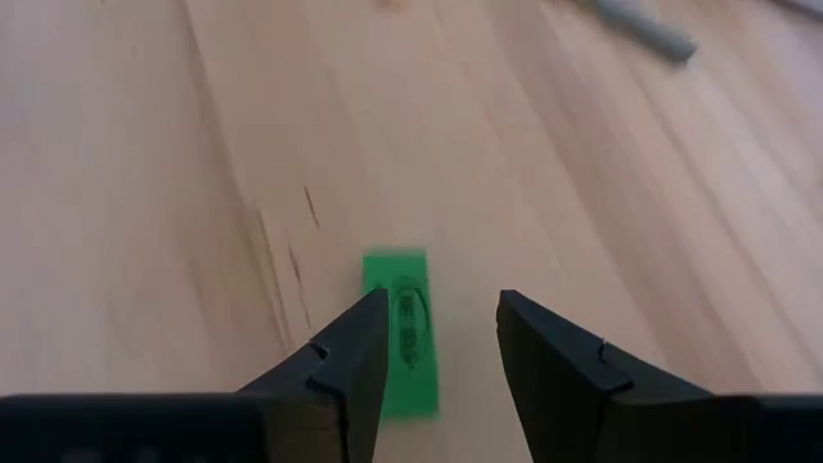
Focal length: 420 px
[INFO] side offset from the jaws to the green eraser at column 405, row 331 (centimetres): left by 1.1
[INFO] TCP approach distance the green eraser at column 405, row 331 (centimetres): 0.8
